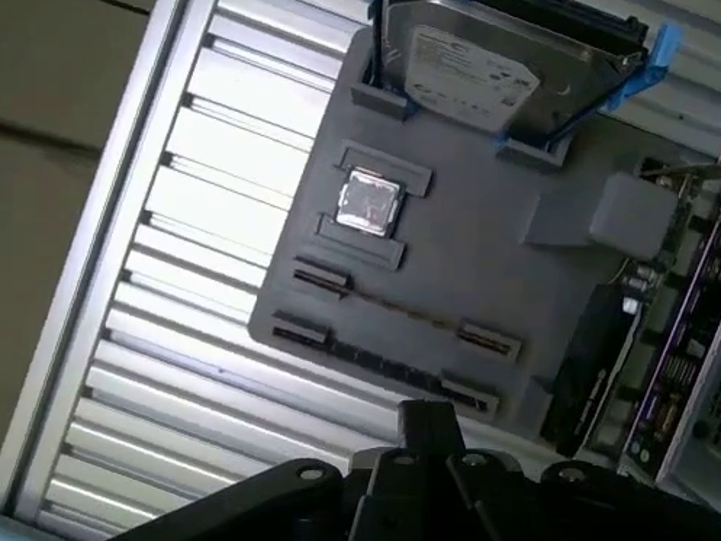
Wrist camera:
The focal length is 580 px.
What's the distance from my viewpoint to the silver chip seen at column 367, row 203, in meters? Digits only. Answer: 0.342
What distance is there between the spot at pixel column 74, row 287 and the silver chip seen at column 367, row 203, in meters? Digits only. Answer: 0.193
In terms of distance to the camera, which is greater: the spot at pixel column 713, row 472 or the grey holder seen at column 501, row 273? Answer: grey holder seen at column 501, row 273
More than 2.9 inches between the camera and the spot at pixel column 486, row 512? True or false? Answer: True
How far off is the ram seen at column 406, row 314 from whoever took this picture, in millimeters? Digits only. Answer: 356
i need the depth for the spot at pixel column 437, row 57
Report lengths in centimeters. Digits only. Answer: 25.6
